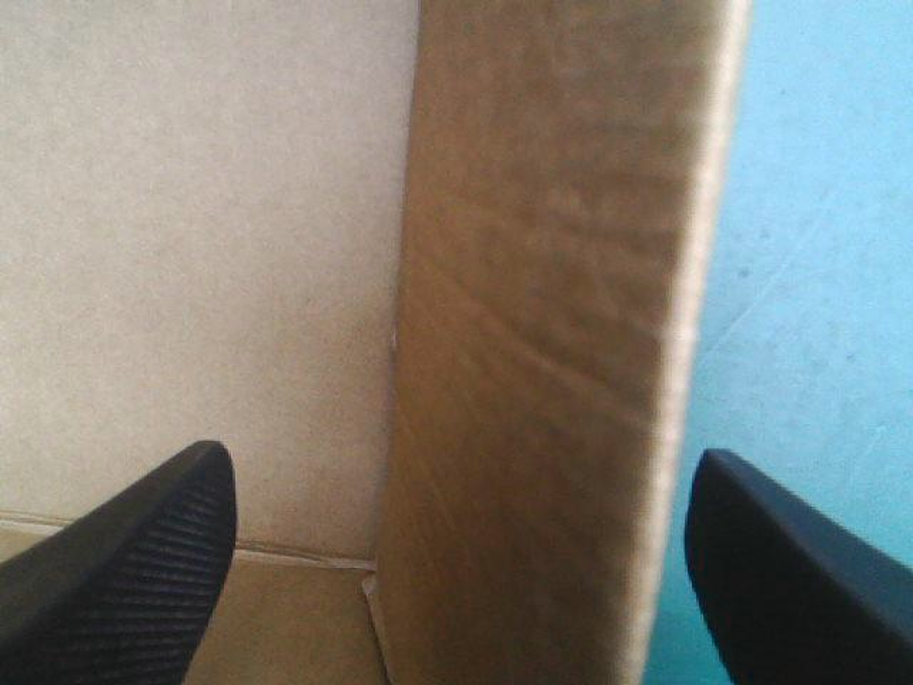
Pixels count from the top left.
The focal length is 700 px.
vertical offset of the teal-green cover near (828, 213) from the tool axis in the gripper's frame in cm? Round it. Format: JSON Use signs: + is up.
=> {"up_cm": 4}
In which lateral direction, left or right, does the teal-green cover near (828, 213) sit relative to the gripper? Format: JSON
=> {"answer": "right"}
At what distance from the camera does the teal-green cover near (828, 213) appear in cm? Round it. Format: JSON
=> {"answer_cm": 16}
